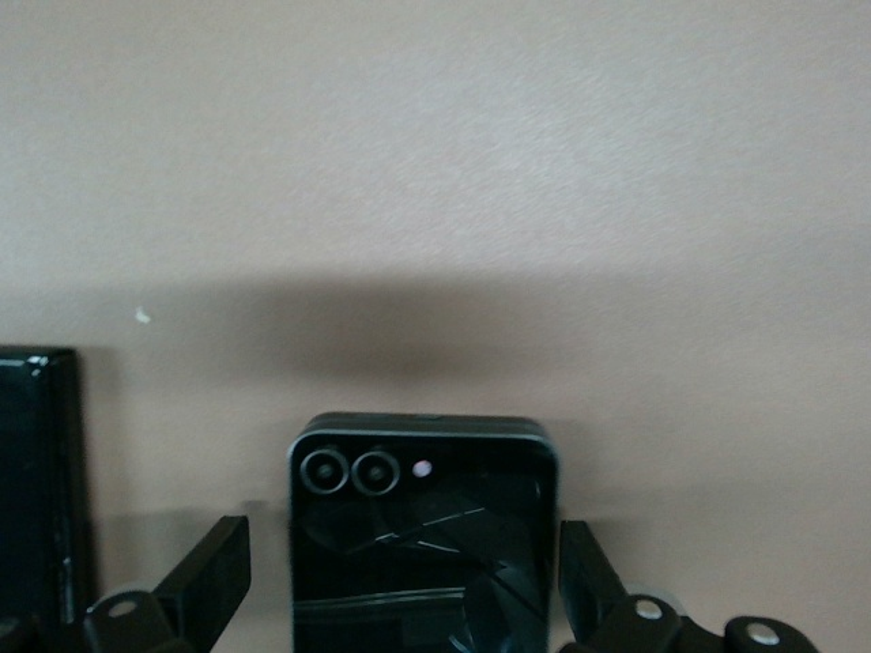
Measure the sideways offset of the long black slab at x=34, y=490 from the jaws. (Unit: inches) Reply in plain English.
The sideways correction needed to align the end effector with the long black slab at x=34, y=490 is 3.9 inches to the left.
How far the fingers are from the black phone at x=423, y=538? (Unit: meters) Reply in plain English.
The black phone at x=423, y=538 is located 0.026 meters from the end effector's fingertips.
